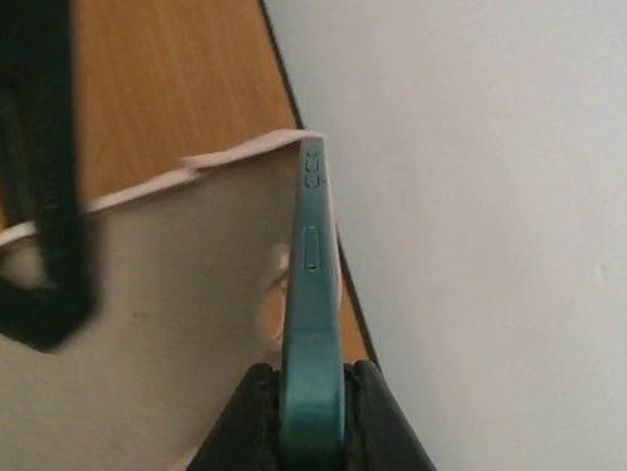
- the spot at (300, 388) z-depth (cm): 8.0
- farther one between the spot at (307, 325) and the spot at (361, 465): spot at (307, 325)
- point-to-point distance the spot at (27, 61)–the spot at (237, 136) (cm): 37.0
- the spot at (606, 190) or the spot at (237, 136) in front: spot at (606, 190)
